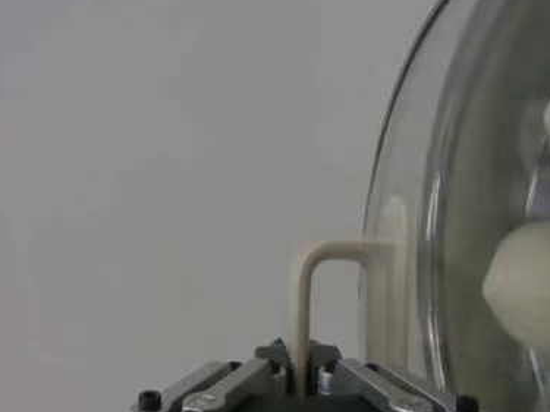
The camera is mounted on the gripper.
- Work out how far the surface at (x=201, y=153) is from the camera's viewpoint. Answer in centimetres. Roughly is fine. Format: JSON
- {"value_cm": 50}
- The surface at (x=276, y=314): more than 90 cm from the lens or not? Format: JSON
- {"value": false}
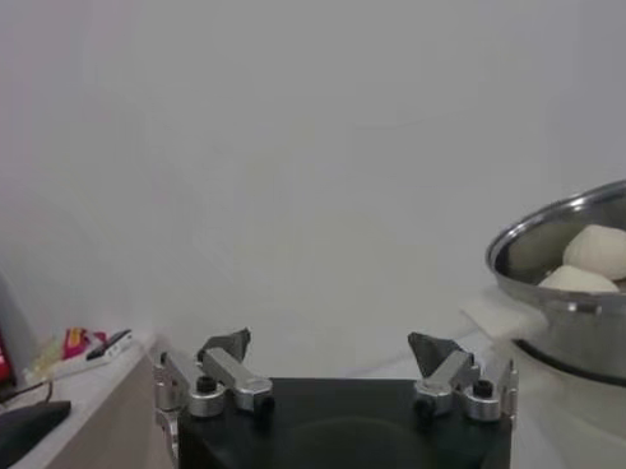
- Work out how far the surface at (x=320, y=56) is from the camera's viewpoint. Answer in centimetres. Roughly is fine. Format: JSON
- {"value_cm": 64}
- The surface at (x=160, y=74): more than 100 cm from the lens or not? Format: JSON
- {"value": false}
